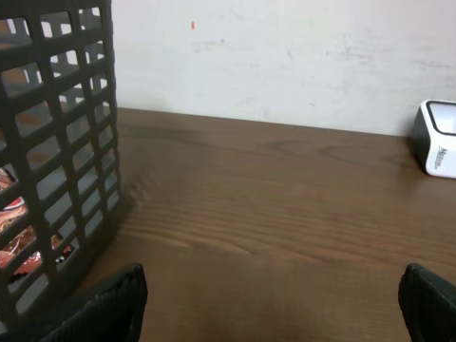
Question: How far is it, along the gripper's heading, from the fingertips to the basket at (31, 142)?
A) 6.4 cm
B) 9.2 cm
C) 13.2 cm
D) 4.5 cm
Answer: B

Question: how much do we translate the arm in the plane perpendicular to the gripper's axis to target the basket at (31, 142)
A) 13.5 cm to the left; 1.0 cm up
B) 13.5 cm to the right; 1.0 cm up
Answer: A

